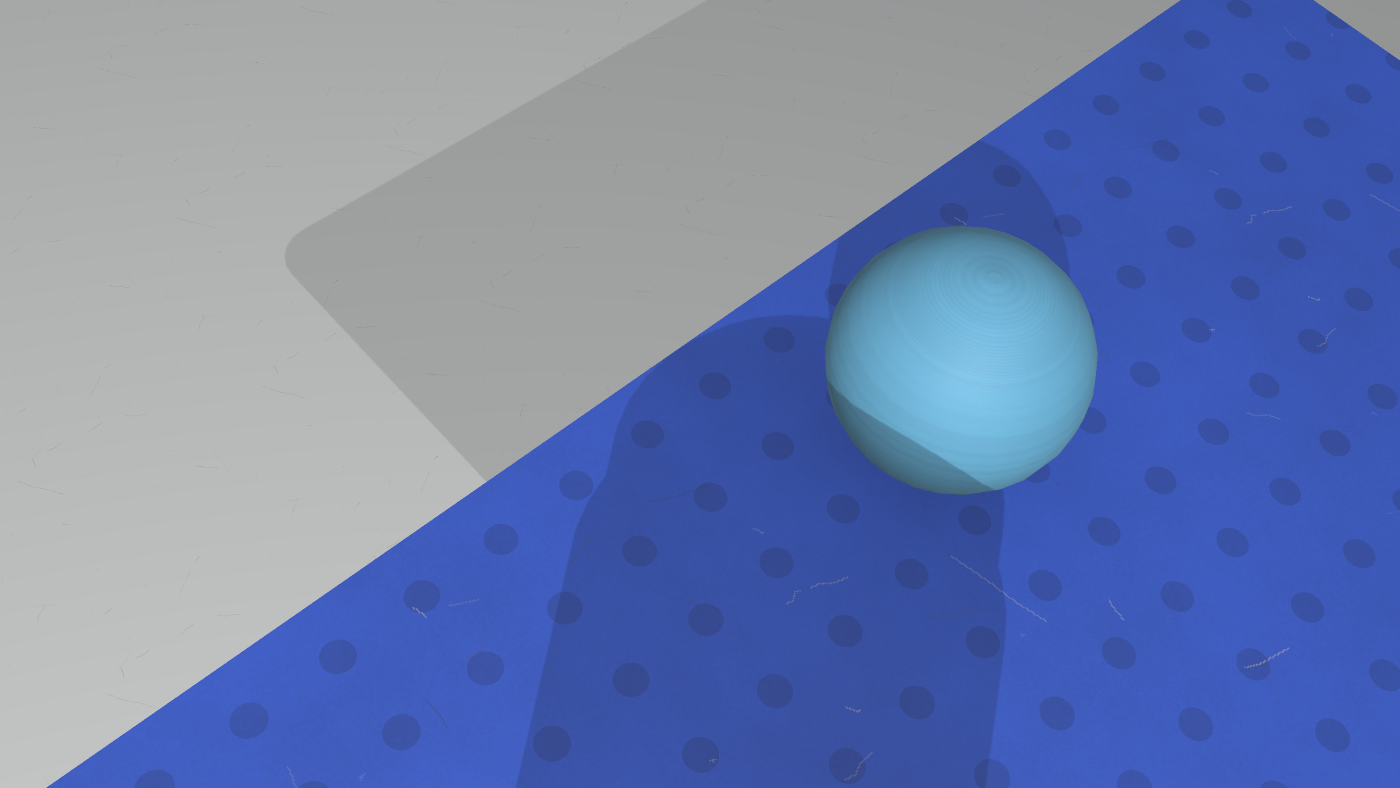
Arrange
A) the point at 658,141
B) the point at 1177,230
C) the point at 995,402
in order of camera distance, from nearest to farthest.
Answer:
the point at 995,402, the point at 1177,230, the point at 658,141

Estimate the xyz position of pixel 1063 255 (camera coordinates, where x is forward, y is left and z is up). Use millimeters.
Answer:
(390, -90, 34)

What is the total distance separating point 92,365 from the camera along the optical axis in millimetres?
1138

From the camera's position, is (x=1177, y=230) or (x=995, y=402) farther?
(x=1177, y=230)

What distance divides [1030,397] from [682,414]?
3.22 inches

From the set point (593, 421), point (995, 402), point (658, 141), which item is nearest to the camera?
point (995, 402)

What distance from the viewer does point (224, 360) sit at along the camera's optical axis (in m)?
1.152

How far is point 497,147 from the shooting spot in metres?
1.294

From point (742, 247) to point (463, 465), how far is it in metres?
0.298

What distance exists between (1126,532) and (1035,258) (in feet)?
0.230

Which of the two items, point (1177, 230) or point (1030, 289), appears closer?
point (1030, 289)

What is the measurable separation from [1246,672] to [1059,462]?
0.060 m

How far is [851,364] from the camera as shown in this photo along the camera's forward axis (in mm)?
318

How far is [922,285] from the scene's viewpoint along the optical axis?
31.1 cm

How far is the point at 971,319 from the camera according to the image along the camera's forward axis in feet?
1.003

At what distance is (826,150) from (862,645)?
41.00 inches

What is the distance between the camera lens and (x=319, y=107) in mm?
1297

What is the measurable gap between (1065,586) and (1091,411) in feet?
0.155

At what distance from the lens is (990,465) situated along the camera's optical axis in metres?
0.315

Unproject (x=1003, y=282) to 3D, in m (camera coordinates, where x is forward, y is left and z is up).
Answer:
(0.309, -0.060, 0.022)

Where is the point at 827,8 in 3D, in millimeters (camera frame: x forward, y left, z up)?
(1428, -116, 350)

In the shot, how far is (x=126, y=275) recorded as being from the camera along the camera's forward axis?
1184mm
